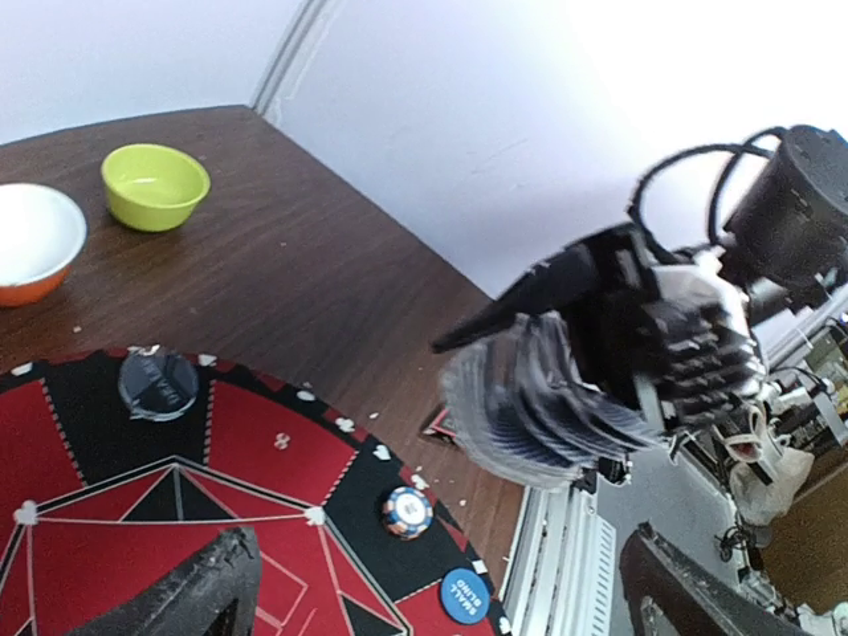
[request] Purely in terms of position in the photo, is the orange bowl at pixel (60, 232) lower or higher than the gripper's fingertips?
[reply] The orange bowl at pixel (60, 232) is higher in the photo.
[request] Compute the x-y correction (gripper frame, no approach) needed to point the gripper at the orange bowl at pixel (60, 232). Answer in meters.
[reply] It's 0.309 m left and 0.047 m up.
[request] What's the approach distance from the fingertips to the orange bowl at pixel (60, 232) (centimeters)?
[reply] Approx. 20.7 cm.
